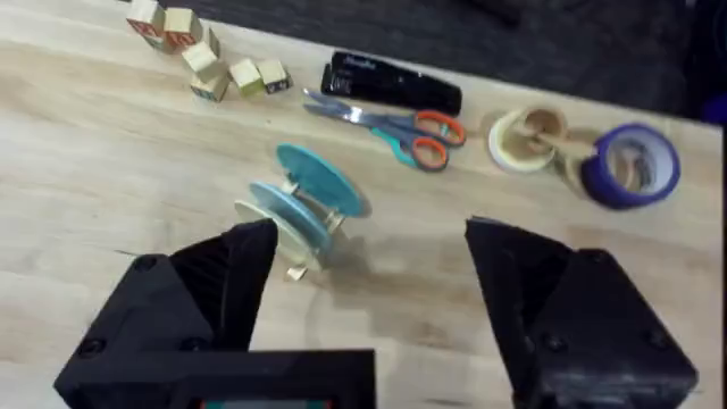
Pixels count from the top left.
In camera coordinates, the cream tape roll at pixel (525, 142) has a depth of 0.48 m.
Between the cream tape roll at pixel (525, 142) and the purple tape roll at pixel (633, 167), the distance is 0.18 m.
The spot at pixel (73, 158) lies at a distance from the spot at pixel (310, 138) of about 0.29 m.
In this image, the depth of the purple tape roll at pixel (633, 167) is roughly 0.55 m.
The depth of the spot at pixel (404, 43) is 1.54 m.
In camera coordinates, the spot at pixel (303, 334) has a depth of 0.48 m.
The spot at pixel (310, 138) appears at a camera distance of 0.53 m.
